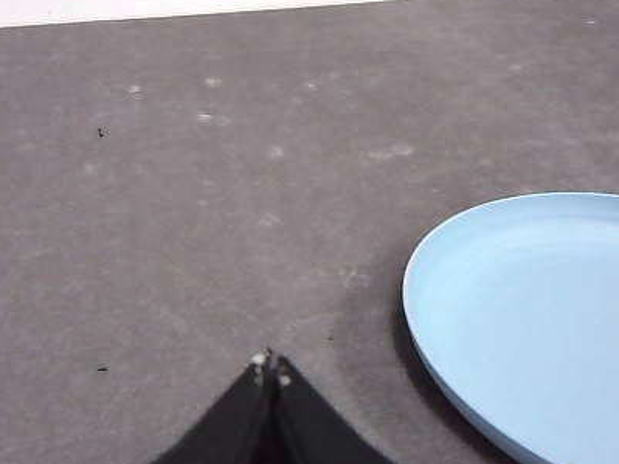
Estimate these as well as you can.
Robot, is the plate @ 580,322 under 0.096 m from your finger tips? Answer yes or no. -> No
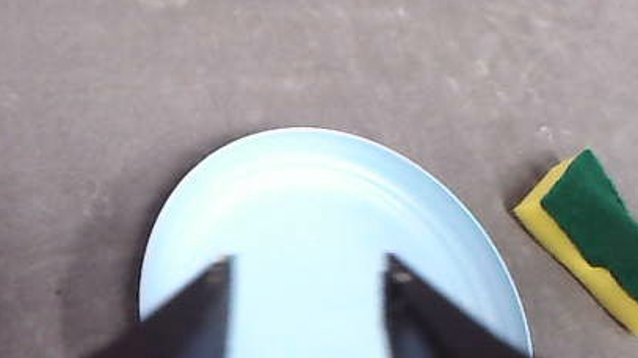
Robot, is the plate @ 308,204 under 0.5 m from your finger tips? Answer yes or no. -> Yes
